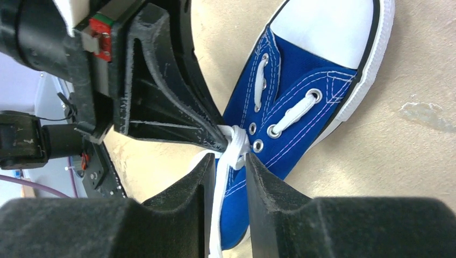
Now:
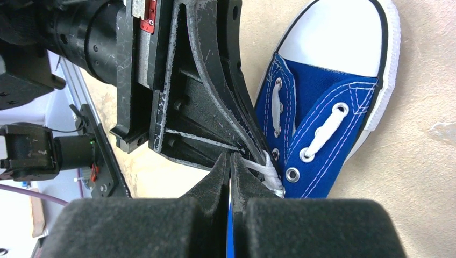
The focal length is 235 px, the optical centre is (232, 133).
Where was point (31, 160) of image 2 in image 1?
[17, 149]
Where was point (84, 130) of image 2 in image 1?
[73, 118]
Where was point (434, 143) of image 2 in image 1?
[403, 122]
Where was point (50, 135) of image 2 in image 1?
[38, 124]
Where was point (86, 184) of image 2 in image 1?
[77, 172]
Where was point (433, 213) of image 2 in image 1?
[401, 189]
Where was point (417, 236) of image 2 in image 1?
hidden
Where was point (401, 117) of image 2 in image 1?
[374, 99]
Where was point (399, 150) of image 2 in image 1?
[372, 130]
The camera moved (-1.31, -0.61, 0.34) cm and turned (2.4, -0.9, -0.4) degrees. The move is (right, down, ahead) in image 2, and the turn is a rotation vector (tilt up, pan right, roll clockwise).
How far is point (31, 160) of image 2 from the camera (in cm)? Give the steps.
In image 1: (17, 149)
Lens distortion: small
Corrected for the turn = (17, 149) rotated by (-2.4, 0.9, 0.4) degrees = (23, 157)
Shift in x = 23 - 31 = -8 px, too small to triangulate
Estimated depth ≈ 34.9 cm
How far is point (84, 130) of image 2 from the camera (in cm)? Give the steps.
In image 1: (73, 118)
Lens distortion: small
Corrected for the turn = (73, 118) rotated by (-2.4, 0.9, 0.4) degrees = (79, 127)
Shift in x = 79 - 84 = -5 px, too small to triangulate
Estimated depth ≈ 47.8 cm
